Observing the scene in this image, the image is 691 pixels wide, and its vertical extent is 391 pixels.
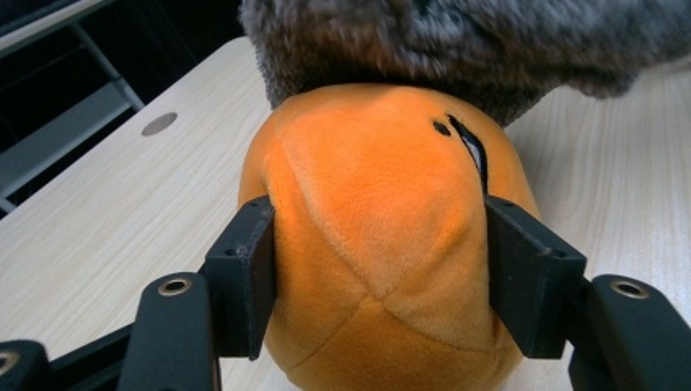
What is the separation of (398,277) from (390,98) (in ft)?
0.154

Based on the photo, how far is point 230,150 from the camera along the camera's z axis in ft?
1.134

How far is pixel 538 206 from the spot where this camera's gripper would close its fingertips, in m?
0.130

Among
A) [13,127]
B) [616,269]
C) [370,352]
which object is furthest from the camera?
[13,127]

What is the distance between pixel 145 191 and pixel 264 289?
31.6 centimetres

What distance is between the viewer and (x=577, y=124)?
0.760ft

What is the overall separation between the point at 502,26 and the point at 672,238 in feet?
0.466

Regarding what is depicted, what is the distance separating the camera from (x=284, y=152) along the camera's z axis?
9.0 cm

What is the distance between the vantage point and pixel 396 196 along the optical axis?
0.263ft

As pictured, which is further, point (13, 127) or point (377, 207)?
point (13, 127)

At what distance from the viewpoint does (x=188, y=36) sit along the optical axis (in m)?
1.409

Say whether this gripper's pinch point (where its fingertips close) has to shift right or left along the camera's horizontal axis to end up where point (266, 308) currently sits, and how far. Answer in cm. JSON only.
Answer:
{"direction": "left", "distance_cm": 2.8}

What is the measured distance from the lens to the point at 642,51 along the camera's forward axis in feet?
0.319

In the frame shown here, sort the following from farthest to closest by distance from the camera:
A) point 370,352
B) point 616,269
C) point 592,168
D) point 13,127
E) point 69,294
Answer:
point 13,127
point 69,294
point 592,168
point 616,269
point 370,352

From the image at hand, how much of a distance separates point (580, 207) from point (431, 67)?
13.4cm

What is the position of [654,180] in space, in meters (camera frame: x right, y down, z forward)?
(0.165, -0.008, 0.187)

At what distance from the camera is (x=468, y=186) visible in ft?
0.275

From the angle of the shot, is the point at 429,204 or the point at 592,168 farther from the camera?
the point at 592,168

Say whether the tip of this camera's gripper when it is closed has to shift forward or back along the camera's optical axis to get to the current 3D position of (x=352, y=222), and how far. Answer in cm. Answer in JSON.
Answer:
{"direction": "back", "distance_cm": 3.4}

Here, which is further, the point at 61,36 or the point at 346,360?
the point at 61,36

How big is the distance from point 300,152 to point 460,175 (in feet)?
0.127

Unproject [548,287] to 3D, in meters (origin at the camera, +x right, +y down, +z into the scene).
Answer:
(0.039, 0.018, 0.068)

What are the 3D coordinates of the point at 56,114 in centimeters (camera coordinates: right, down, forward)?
(-134.5, -37.7, 163.0)

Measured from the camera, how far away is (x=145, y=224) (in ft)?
0.992

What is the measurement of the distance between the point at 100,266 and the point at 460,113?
30.3 centimetres

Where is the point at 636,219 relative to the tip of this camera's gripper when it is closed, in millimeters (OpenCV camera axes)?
(136, 4, 62)

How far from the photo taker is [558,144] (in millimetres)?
225
